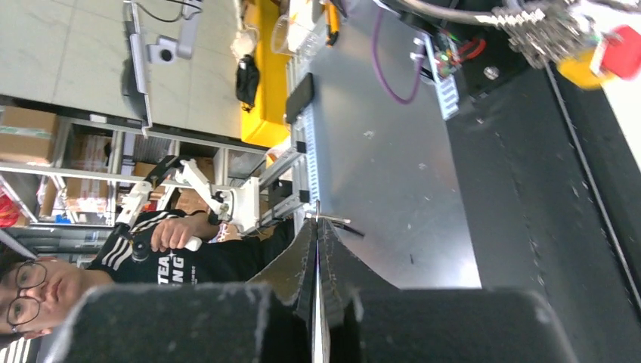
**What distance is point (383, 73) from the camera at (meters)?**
0.569 meters

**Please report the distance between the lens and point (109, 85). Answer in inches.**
84.7 inches

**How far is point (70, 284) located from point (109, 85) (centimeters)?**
187.5 centimeters

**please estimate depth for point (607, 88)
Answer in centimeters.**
29.2 centimeters

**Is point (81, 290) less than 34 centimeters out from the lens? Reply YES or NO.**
NO

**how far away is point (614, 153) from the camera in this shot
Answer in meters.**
0.286 meters

